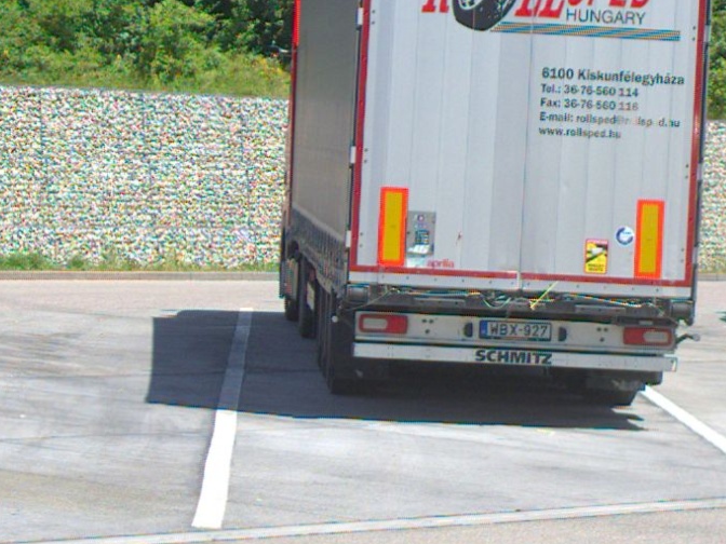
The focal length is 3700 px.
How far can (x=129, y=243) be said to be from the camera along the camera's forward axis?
53605mm

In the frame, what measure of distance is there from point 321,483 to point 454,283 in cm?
504

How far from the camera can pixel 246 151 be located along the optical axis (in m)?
55.7

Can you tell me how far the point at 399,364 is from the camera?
95.4 feet

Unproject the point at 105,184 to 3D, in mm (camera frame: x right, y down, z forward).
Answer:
(-3725, -1263, 53440)

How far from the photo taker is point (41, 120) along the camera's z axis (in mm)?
52760

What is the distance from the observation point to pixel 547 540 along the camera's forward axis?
18682 mm

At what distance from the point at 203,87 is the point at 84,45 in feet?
6.91

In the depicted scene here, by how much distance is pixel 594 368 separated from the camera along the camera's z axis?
2974 centimetres

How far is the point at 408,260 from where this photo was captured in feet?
87.8

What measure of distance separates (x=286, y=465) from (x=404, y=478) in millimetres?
865

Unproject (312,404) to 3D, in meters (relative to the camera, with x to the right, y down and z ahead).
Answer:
(-0.38, 0.99, 27.89)

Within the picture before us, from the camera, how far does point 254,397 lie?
28385 mm

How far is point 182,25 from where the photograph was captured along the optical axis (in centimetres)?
5830

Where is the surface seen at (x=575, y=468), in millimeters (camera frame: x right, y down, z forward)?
(1344, 1241, 23432)

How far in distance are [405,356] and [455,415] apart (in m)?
1.78

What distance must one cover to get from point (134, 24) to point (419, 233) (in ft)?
103

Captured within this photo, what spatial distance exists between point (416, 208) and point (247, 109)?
2934cm
